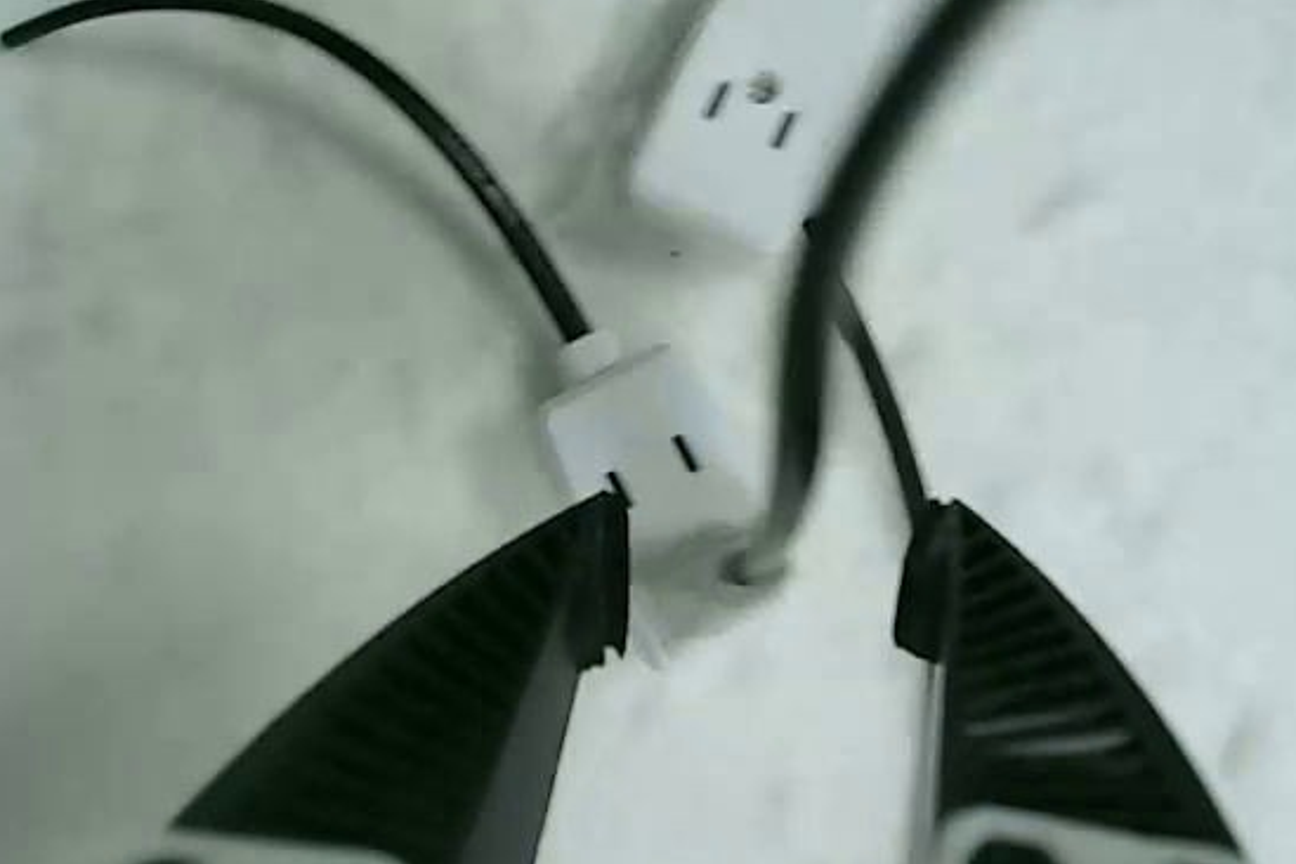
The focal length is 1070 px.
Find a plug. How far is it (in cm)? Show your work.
Pixel: (782, 64)
Endpoints: (693, 39), (854, 123)
Size in the image = √((854 - 693)² + (123 - 39)²) = 182 px
Real size ≈ 3.3 cm
Depth = focal length × real size / size in the image = 1070 × 3.3 / 182 = 19.4 cm
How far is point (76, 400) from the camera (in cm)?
19.6
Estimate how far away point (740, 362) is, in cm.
19.4
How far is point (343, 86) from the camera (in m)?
0.20
